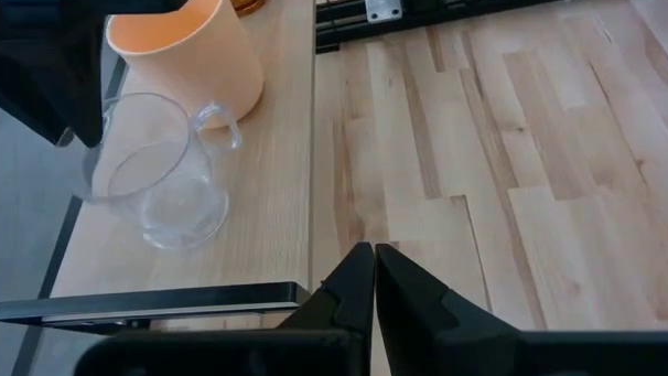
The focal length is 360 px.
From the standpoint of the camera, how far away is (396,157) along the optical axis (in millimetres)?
428

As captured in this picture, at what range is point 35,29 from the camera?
14.1cm

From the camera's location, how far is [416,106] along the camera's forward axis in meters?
0.458

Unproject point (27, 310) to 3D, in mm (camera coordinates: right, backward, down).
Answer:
(-193, -224, 77)

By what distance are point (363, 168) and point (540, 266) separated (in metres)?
0.214

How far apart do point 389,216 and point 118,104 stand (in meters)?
0.296

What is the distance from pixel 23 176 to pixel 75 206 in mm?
424

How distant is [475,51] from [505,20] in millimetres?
70

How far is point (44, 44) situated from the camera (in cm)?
14.7

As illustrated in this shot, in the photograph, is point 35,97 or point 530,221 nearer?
point 35,97

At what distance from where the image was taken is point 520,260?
34.4cm

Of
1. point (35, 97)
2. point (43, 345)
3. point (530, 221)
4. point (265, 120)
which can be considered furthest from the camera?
point (43, 345)

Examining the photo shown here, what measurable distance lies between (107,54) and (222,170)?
2388 millimetres

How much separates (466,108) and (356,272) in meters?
0.410

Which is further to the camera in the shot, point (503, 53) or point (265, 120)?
point (503, 53)

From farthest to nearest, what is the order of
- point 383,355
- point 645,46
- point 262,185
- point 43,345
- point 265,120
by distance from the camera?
point 43,345 → point 645,46 → point 383,355 → point 265,120 → point 262,185

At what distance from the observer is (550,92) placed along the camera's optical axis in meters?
0.426

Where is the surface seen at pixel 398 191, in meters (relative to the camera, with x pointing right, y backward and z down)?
(0.074, -0.407, 0.004)

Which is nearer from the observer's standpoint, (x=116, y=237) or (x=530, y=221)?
(x=116, y=237)

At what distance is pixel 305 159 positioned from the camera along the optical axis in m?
0.274

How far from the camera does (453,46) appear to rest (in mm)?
492

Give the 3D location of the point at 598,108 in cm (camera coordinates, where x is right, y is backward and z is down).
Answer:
(30.3, -40.2, -9.1)

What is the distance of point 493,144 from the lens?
1.342 feet
